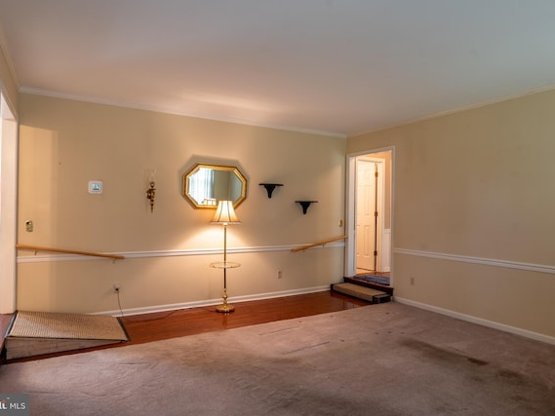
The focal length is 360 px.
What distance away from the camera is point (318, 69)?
10.7 feet

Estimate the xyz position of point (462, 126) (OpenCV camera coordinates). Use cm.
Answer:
(223, -99, 440)

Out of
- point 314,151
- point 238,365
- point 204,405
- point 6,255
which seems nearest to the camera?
point 204,405

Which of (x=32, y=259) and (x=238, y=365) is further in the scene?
(x=32, y=259)

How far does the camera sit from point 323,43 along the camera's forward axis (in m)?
2.74

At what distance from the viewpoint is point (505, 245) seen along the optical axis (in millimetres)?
3985

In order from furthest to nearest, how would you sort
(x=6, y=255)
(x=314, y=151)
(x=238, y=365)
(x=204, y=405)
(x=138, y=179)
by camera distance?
(x=314, y=151) > (x=138, y=179) > (x=6, y=255) > (x=238, y=365) > (x=204, y=405)

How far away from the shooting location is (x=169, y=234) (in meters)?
4.57

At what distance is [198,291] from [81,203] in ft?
5.86

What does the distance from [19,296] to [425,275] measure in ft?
15.6

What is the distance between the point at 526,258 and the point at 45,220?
5095 millimetres

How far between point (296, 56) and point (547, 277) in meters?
3.26

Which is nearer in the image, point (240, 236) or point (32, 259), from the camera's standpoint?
point (32, 259)

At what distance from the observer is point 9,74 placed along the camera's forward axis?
10.5 feet

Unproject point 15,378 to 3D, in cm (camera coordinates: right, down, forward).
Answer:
(-195, 127, 269)

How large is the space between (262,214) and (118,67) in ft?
8.91

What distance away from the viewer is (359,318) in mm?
4377

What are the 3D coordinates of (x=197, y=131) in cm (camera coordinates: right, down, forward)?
(-104, -101, 474)

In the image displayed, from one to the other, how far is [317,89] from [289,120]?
52.7 inches

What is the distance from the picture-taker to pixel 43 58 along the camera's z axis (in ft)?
10.1

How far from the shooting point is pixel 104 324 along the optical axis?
3.76m

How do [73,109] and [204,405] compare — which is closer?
[204,405]

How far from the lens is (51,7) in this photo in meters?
2.29
